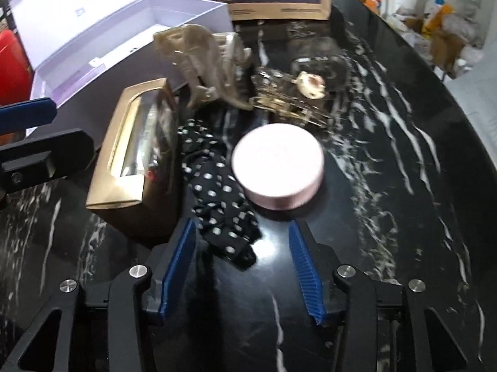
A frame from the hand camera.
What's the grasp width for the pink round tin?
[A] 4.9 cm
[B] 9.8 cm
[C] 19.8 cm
A
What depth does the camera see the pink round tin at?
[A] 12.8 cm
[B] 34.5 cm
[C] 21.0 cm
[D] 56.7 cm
A
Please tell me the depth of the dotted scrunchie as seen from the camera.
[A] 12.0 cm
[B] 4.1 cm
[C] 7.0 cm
A
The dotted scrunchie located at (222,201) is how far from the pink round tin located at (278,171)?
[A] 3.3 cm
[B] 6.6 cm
A
